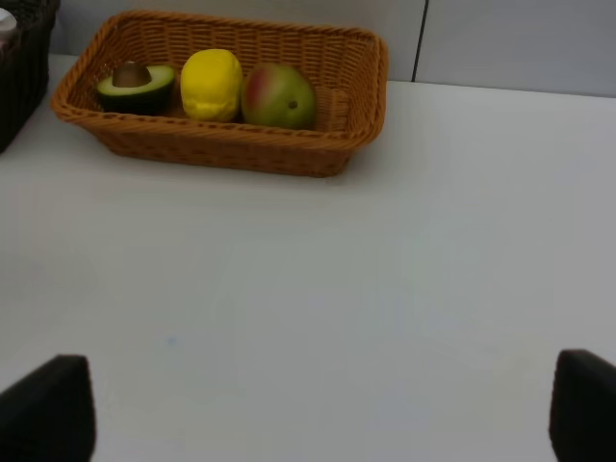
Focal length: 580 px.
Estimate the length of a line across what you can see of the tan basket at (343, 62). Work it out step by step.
True size ~ 28.5 cm
Edges: (65, 78), (384, 107)
Size in the image = sqrt((384 - 65)**2 + (107 - 78)**2) = 320 px
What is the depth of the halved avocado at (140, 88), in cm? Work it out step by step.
True size ~ 6.7 cm
Edges: (97, 85), (171, 91)
Size in the image = sqrt((171 - 97)**2 + (91 - 85)**2) = 74 px
Depth = focal length * true size / size in the image = 580 * 6.7 / 74 = 52.5 cm
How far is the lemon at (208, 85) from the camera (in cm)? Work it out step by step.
True size ~ 5.3 cm
Edges: (181, 85), (241, 85)
Size in the image = 241 - 181 = 60 px
Depth = focal length * true size / size in the image = 580 * 5.3 / 60 = 51.2 cm
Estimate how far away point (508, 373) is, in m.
0.392
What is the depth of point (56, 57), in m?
0.680
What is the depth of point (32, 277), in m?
0.447
